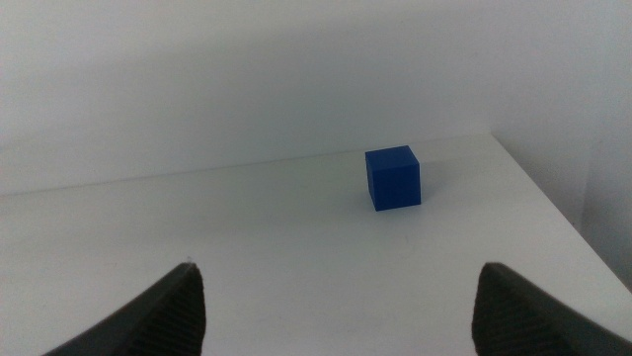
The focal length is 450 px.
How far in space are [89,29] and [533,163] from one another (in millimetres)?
643

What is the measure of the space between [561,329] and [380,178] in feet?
1.280

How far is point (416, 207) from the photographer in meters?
0.496

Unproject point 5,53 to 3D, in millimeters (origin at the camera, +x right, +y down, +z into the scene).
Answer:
(-414, -164, 594)

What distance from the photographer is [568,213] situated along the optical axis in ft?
2.305

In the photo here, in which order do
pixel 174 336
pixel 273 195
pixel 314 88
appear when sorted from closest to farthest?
pixel 174 336, pixel 273 195, pixel 314 88

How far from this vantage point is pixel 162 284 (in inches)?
4.00

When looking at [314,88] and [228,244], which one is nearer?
[228,244]

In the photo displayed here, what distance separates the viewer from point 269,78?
61.0 cm

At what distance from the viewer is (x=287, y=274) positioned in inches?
16.53

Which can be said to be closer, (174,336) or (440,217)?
(174,336)

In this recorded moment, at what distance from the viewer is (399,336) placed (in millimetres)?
341

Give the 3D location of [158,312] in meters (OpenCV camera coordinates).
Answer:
(-0.032, 0.027, 0.090)

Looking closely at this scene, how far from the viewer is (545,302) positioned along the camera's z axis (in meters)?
0.093

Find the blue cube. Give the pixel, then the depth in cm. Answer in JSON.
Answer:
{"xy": [394, 178], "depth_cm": 47.1}

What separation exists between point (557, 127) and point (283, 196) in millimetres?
400

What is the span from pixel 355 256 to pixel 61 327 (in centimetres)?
26.8

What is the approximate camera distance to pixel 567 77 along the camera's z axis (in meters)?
0.602
